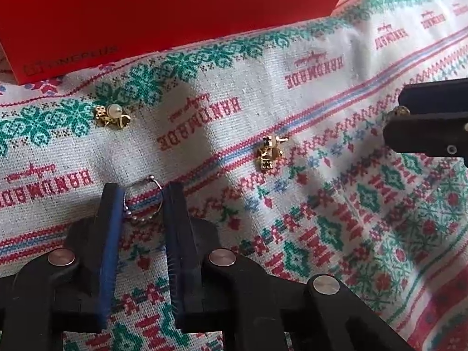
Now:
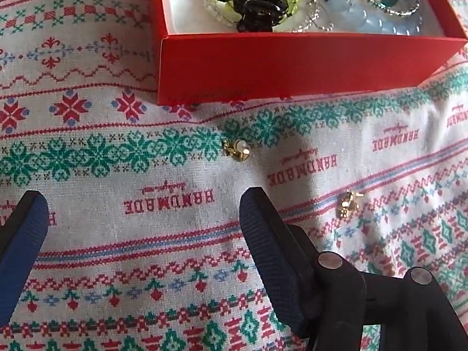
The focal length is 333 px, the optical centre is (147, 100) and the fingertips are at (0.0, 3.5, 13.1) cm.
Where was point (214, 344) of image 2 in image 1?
out of view
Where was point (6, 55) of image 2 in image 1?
out of view
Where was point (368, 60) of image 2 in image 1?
out of view
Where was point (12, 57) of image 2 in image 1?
out of view
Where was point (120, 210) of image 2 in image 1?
out of view
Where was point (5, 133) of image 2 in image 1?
out of view
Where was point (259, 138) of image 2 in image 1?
[137, 97]
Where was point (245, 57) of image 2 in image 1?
out of view
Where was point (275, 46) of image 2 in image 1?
out of view
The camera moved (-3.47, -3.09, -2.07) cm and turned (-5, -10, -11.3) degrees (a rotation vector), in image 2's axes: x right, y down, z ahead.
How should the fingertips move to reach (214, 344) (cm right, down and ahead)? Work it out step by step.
Same point in image 1: out of view, so can't triangulate
Estimated depth ~ 11.6 cm
Right of the camera ~ 3.0 cm
Down from the camera ~ 10.8 cm
Offset = (right, down, depth) - fingertips = (3.0, 10.8, 11.6) - (0.0, 3.5, 13.1) = (3.0, 7.3, -1.5) cm
Between the fingers? no
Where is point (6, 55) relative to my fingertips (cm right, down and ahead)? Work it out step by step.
Same point in image 1: out of view, so can't triangulate
Estimated depth ~ 16.0 cm
Right of the camera ~ -7.3 cm
Down from the camera ~ -2.3 cm
Offset = (right, down, depth) - fingertips = (-7.3, -2.3, 16.0) - (0.0, 3.5, 13.1) = (-7.3, -5.8, 2.9) cm
Between the fingers? no
